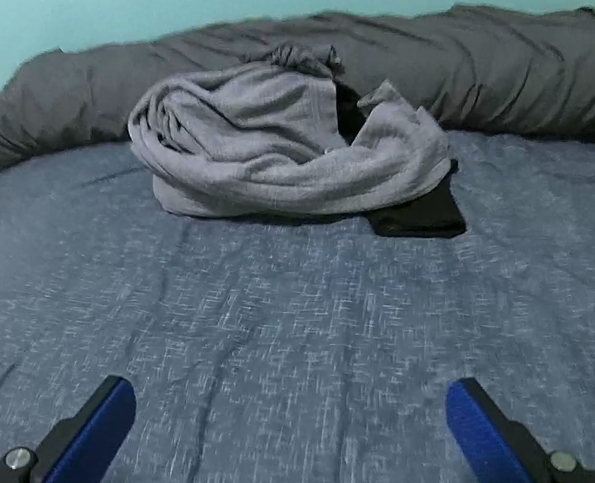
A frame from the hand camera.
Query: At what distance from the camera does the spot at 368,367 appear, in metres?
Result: 0.295 metres.
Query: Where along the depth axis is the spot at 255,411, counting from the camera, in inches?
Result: 10.8 inches.
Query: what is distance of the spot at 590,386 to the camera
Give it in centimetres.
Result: 23.8 centimetres.
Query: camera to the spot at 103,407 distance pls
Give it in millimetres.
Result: 87 millimetres.
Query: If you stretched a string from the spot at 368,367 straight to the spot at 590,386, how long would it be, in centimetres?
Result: 21.2 centimetres.
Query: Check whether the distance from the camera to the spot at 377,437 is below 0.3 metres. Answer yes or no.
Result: Yes.
